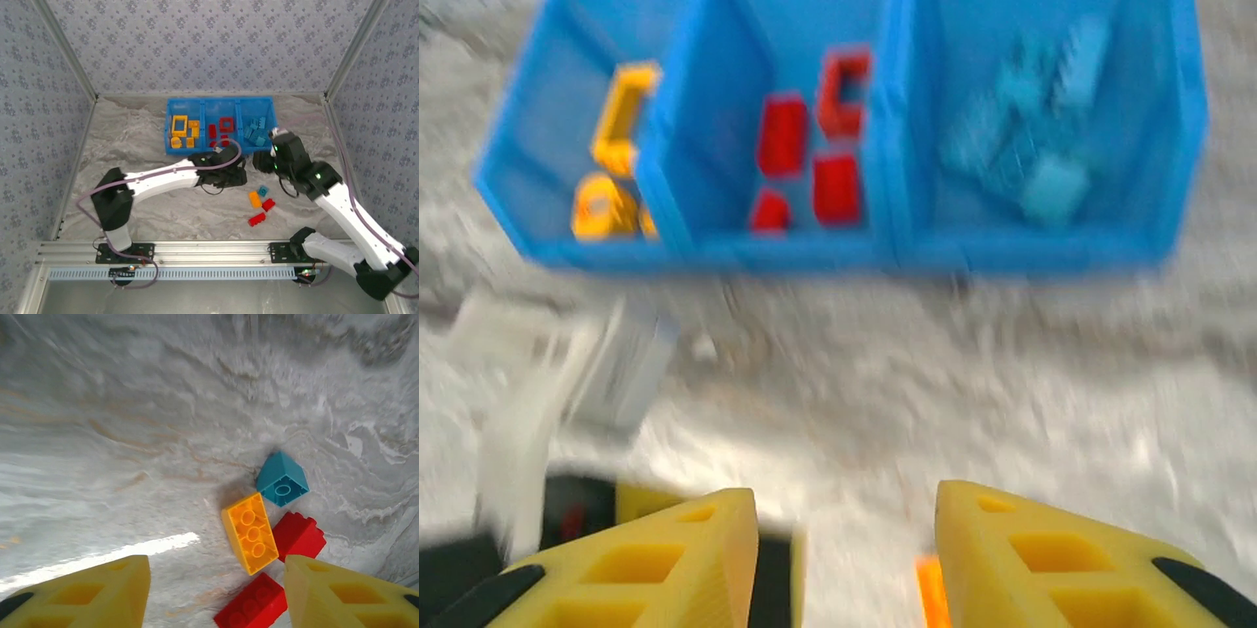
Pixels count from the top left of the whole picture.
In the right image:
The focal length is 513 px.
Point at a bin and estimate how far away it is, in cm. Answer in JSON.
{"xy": [1034, 249], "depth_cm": 29.0}
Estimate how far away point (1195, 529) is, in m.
0.272
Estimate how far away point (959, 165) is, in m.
0.363
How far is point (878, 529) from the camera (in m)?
0.317
